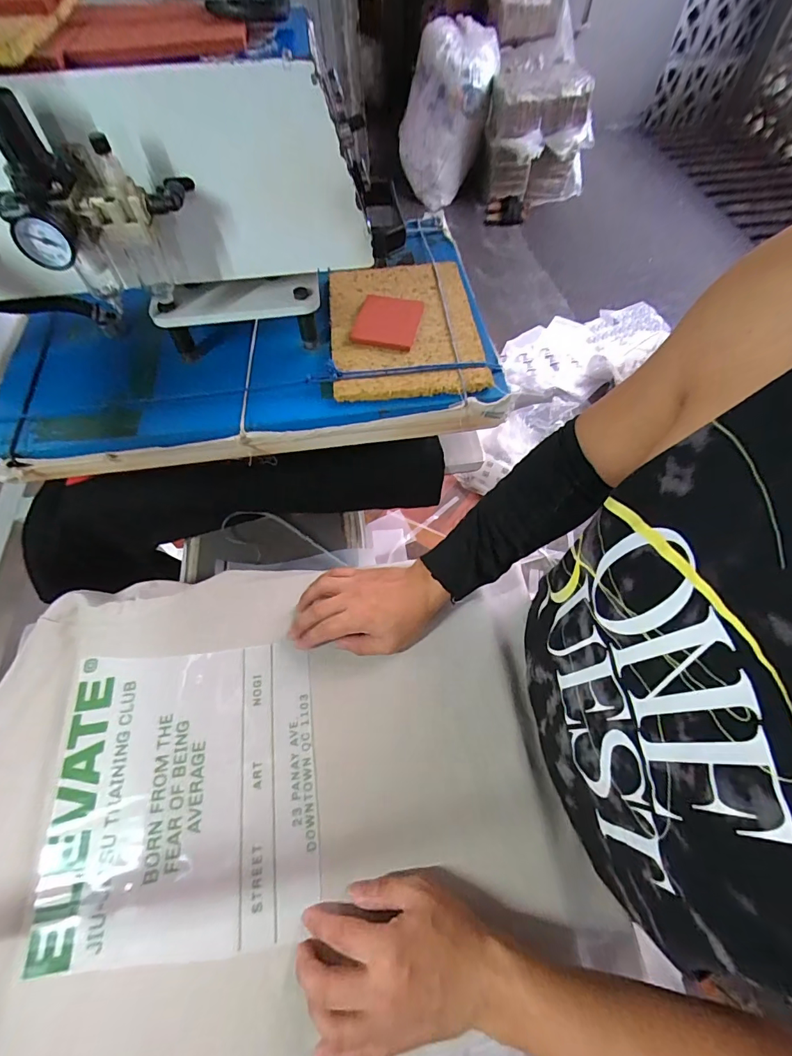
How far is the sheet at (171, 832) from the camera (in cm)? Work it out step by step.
Opposite edges: (173, 656), (171, 963)
Actual size: about 29.6 cm
Size in the image = sqrt((173 - 171)^2 + (963 - 656)^2) = 307 px
Focal length: about 430 px
Depth = focal length * actual size / size in the image = 430 * 29.6 / 307 = 41.5 cm
